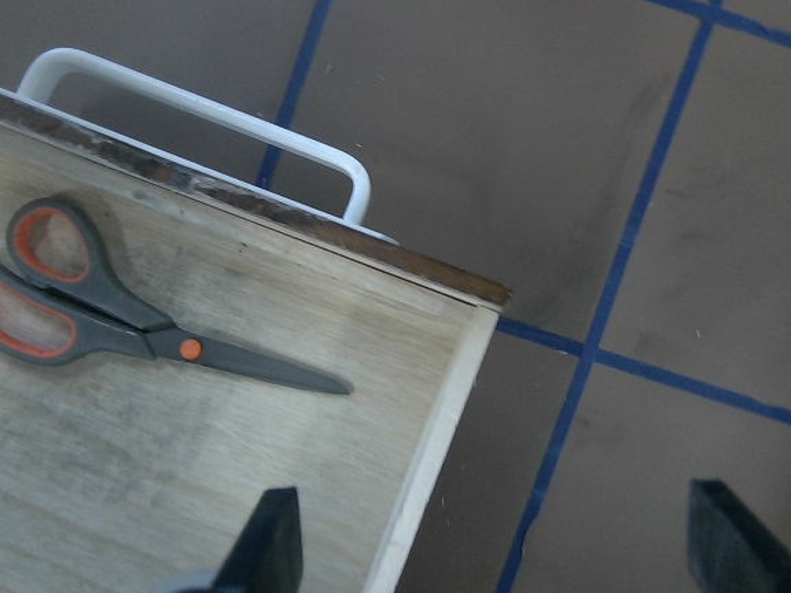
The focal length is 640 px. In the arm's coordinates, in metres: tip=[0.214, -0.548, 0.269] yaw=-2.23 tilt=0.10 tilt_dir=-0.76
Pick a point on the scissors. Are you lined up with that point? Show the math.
Scissors: pixel (72, 310)
Where the gripper would land: (469, 400)
Error right in the image: about -0.190 m
Error up in the image: about 0.040 m
Image right, in the arm's axes = (cos(yaw), sin(yaw)) = (cos(-2.23), sin(-2.23)) = (-0.612, -0.790)
Image up, in the arm's axes = (-sin(yaw), cos(yaw)) = (0.790, -0.612)
Move = error right * image right + error up * image up = -0.190 * (-0.612, -0.790) + 0.040 * (0.790, -0.612) = (0.148, 0.126) m
Goal = tip + move = (0.214, -0.548) + (0.148, 0.126) = (0.362, -0.422) m
Distance to move = sqrt(0.148^2 + 0.126^2) = 0.194 m
Lined up (within 0.02 m)? 0.194 >= 0.02, so no
